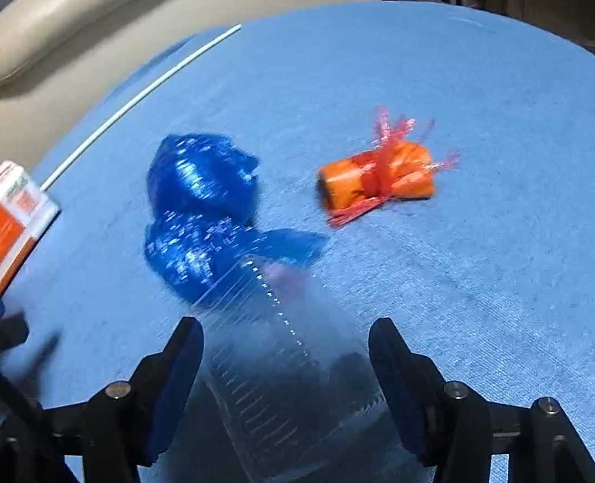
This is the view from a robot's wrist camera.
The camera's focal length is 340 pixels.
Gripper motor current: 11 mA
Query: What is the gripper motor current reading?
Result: 11 mA
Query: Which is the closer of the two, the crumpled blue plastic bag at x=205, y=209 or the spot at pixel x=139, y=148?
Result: crumpled blue plastic bag at x=205, y=209
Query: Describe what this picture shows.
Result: A black gripper is over a blue cloth-like surface holding a clear ridged plastic item, a shiny crumpled blue bundle, an orange roll tied with red strands, a thin pale stick and part of an orange and white box.
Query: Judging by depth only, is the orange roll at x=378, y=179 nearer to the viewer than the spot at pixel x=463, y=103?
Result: Yes
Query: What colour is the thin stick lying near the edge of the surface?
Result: The thin stick is white.
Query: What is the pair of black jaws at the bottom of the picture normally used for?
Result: Gripping and picking up objects.
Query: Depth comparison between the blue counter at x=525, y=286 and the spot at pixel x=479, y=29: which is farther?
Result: spot at pixel x=479, y=29
